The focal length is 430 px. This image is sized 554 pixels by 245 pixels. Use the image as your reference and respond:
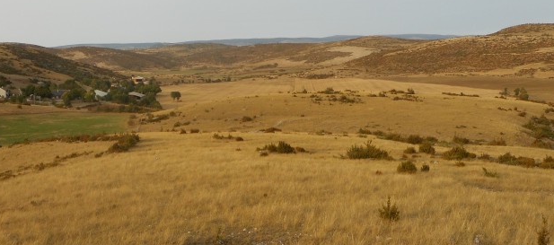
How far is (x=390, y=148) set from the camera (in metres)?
25.5

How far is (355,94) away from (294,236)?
5627 cm

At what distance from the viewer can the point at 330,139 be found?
99.6 ft

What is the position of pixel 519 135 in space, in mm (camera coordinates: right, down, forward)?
(21362, 1102, 39663)

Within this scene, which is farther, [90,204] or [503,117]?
[503,117]

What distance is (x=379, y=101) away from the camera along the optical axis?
5673 cm

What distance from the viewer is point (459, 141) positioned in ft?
112

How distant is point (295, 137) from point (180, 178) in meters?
16.2

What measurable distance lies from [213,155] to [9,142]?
31154 millimetres

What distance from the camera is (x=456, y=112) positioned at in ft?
160

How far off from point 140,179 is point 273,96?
48.7 metres

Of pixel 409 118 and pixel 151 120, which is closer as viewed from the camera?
pixel 409 118

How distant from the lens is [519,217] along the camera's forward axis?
389 inches

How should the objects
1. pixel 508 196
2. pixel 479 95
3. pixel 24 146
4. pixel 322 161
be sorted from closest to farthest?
pixel 508 196 → pixel 322 161 → pixel 24 146 → pixel 479 95

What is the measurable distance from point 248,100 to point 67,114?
26488 mm

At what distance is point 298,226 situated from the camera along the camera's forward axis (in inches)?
375

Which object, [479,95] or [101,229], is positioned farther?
[479,95]

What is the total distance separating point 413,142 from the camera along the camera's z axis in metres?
32.2

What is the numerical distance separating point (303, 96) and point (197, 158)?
43343 millimetres

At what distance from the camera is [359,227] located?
9.09 meters

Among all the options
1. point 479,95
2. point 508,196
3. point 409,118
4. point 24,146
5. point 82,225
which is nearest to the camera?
point 82,225

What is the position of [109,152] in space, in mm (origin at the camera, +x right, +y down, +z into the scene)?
(-9974, 1761, 25319)

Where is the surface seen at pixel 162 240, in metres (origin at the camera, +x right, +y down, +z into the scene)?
(-2.30, 2.37, 8.59)
